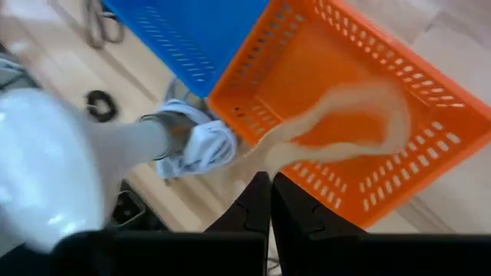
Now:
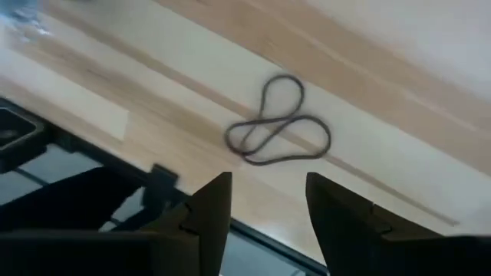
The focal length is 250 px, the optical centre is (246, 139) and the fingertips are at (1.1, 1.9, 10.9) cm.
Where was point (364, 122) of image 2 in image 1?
out of view
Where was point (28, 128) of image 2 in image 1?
[136, 210]
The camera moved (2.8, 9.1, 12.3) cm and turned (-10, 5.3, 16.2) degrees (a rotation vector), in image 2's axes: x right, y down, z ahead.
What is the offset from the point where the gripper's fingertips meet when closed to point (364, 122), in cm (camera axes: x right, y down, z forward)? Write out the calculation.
Same point in image 1: out of view, so can't triangulate
Depth ≈ 16.1 cm
Right of the camera = (x − centre x) × depth / focal length = (364 − 246) × 16.1 / 250 = 7.6 cm
Down from the camera = (y − centre y) × depth / focal length = (122 − 139) × 16.1 / 250 = -1.1 cm
Offset = (right, down, depth) − fingertips = (7.6, -1.1, 16.1) − (1.1, 1.9, 10.9) = (6.5, -3.0, 5.2) cm
Between the fingers? no
